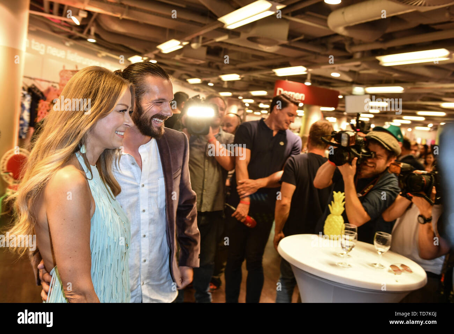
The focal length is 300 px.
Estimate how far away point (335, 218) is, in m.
2.06
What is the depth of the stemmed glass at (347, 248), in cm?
173.6
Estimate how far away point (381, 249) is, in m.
1.74
